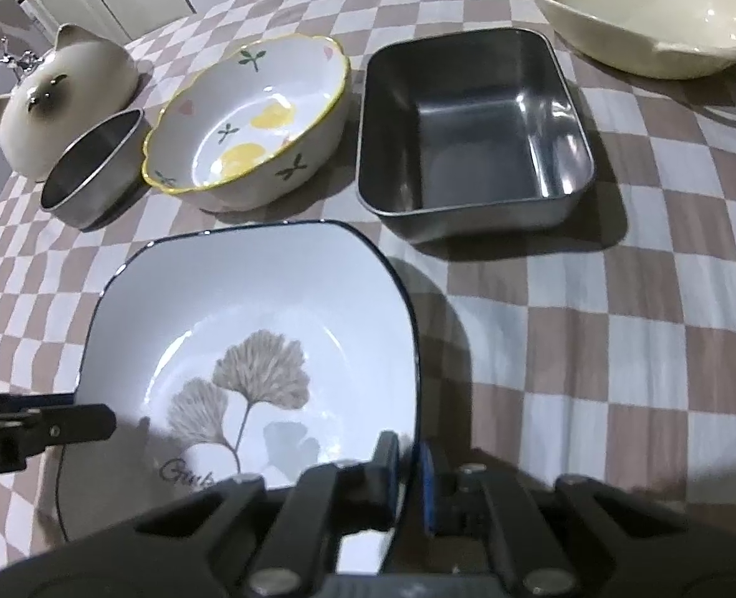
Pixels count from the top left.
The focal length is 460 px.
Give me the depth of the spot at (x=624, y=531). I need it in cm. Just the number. 5.9
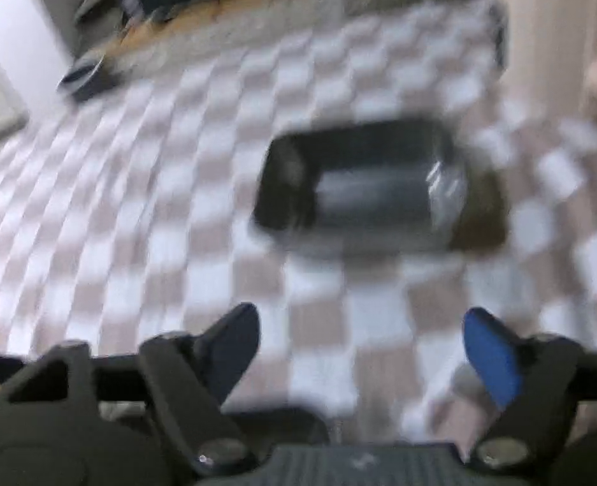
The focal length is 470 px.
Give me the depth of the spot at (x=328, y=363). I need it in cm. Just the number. 27.5
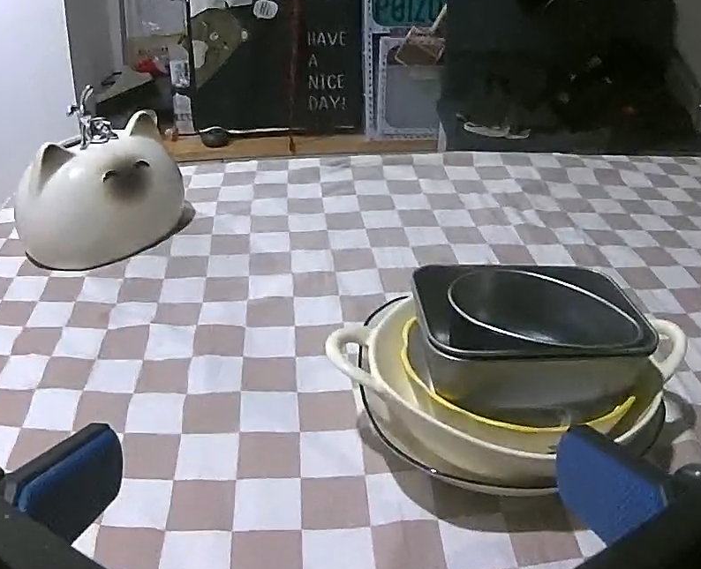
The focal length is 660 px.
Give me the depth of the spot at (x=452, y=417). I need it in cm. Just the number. 36.3
